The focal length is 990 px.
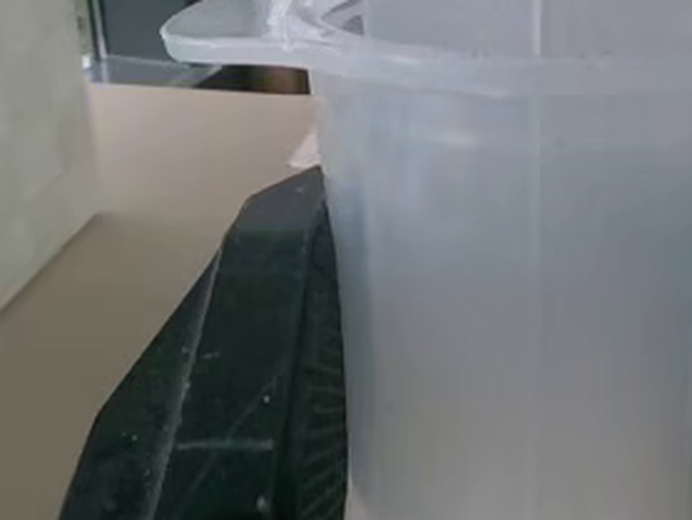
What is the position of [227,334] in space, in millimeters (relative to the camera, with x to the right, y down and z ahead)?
(-8, 5, 72)

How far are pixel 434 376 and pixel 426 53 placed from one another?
0.086 feet

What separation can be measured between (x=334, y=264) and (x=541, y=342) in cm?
1.9

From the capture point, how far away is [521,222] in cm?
7.1

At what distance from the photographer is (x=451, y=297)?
0.08 metres

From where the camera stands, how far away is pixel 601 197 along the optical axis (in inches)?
2.73

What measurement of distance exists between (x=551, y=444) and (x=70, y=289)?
327mm

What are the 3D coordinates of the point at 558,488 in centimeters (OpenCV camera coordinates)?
(1.7, 1.8, 8.0)

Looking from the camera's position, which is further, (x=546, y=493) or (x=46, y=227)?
(x=46, y=227)

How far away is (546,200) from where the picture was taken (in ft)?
0.23

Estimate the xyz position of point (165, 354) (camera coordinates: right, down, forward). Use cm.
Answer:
(-1.3, 0.7, 7.3)

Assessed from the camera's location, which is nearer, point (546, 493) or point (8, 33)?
point (546, 493)

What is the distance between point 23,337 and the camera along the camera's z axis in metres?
0.36

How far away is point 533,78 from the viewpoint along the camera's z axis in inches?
2.59

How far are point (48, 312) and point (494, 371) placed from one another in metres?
0.32

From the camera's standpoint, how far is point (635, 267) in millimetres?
72

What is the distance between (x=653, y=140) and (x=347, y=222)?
1.00 inches

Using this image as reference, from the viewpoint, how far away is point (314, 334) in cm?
7.6

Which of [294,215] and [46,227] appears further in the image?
[46,227]

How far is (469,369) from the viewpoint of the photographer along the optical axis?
0.08 meters

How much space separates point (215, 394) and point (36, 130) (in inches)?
12.95
